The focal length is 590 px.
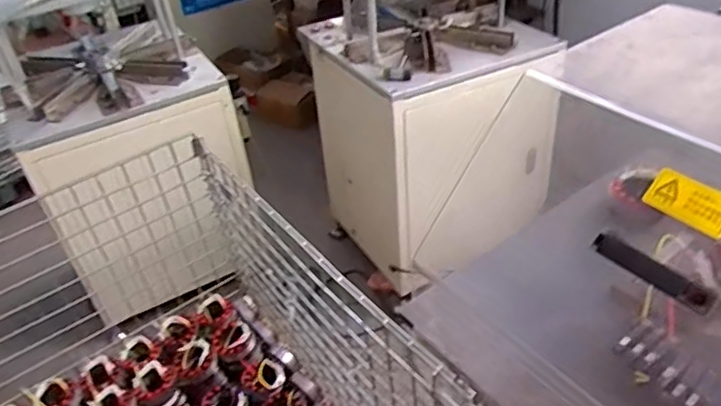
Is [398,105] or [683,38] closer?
[683,38]

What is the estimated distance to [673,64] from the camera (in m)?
0.639

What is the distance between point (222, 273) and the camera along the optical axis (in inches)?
54.29

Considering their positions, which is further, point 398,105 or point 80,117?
point 80,117

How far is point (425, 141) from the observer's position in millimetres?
1503

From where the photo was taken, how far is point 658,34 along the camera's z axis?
702 mm

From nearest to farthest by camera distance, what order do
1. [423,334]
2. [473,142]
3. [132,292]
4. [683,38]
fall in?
[683,38], [423,334], [132,292], [473,142]

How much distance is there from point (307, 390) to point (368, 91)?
81.8 centimetres

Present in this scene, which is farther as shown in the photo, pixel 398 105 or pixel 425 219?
pixel 425 219

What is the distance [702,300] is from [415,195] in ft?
3.667

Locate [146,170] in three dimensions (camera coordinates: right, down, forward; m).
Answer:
(-0.420, -0.065, 1.163)

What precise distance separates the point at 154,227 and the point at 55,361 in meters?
0.348

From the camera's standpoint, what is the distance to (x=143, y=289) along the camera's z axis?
1.286 meters

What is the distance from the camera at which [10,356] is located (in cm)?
117.9

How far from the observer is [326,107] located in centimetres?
175.2

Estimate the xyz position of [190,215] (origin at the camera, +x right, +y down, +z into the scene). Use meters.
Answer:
(-0.363, 0.028, 1.264)

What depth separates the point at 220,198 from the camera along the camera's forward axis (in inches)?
49.23

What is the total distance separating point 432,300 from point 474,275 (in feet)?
0.345

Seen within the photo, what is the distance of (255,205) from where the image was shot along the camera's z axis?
3.375ft

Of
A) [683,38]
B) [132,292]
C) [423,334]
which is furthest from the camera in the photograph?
[132,292]

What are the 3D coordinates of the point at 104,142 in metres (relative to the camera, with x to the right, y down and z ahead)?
(-0.691, -0.163, 1.593)

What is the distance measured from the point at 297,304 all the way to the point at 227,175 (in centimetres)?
28.7

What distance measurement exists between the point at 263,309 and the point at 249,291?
6.2 cm
